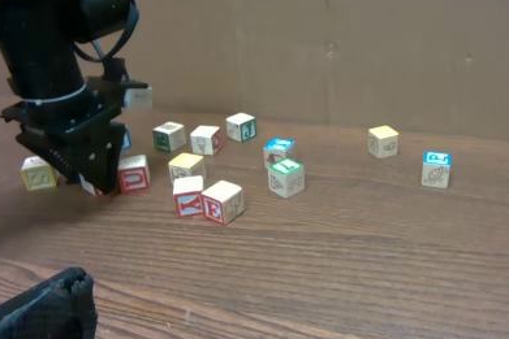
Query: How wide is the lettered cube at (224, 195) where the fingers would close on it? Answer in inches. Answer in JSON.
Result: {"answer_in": 1.5}
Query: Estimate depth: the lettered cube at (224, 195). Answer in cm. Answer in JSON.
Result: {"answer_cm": 42.1}
